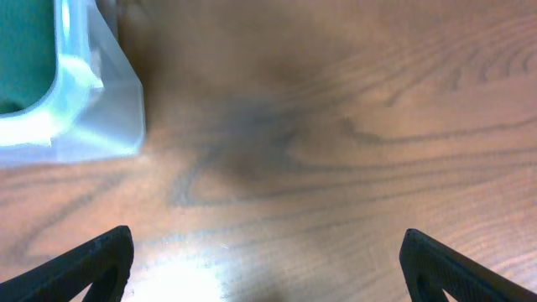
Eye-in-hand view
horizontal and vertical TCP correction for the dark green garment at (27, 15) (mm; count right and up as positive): (-119, 76)
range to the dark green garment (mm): 134
